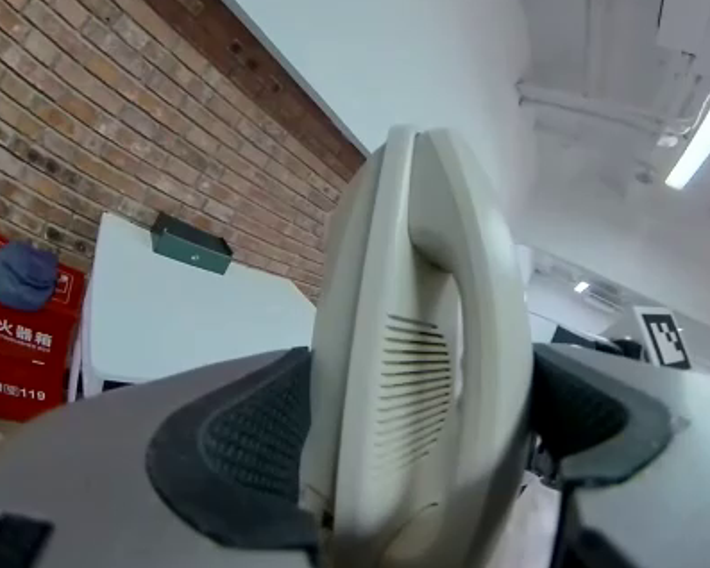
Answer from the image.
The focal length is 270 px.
**Question:** How far away from the viewer does the table located at column 181, row 306 sit? A rough figure will do.
**Answer:** 67 centimeters

**Question:** From this vantage point, how far off is the green box located at column 192, row 245? A rough figure will do.
**Answer:** 81 centimeters

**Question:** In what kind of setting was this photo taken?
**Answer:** An indoor room with a brick wall

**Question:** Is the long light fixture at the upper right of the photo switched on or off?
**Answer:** Switched on

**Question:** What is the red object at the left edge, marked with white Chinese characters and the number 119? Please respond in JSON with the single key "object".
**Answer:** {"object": "fire extinguisher box"}

